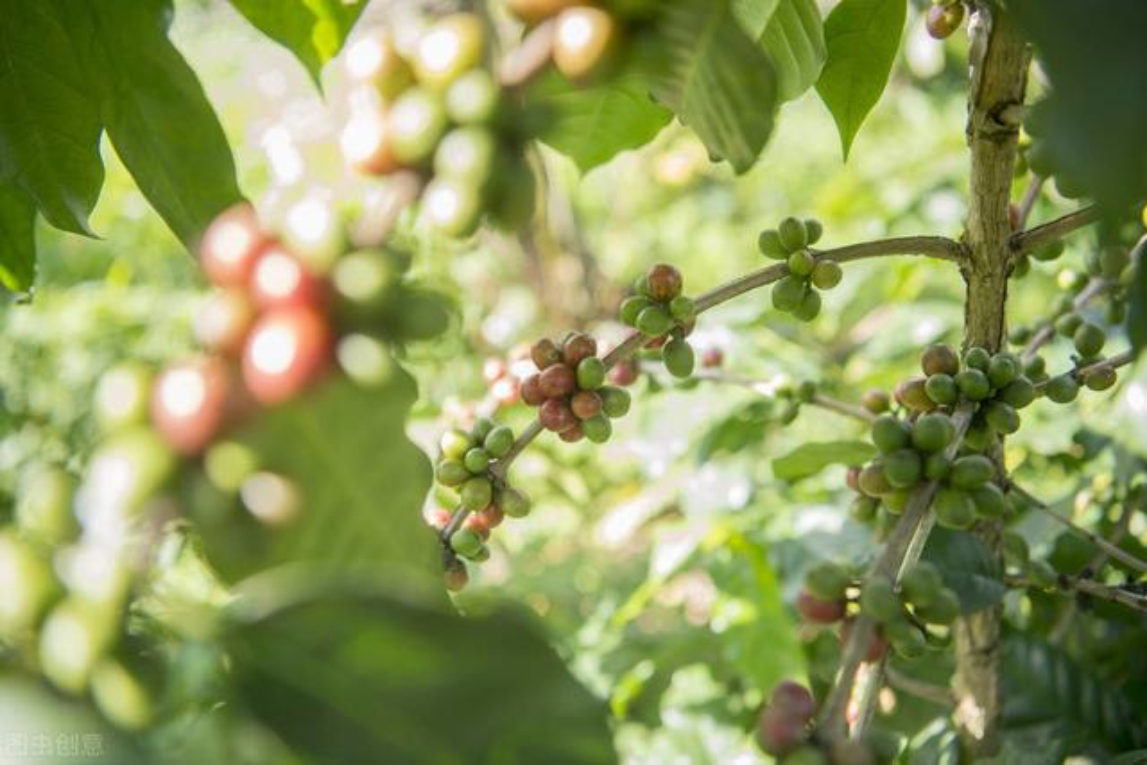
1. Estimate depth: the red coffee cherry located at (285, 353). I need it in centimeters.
26.6 cm
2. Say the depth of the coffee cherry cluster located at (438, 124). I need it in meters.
0.279 m
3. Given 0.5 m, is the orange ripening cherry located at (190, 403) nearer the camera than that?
Yes
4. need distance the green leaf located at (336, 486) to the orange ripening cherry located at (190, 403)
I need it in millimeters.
29 mm
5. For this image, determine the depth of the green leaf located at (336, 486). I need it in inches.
11.1 in
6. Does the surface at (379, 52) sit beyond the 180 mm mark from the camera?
Yes
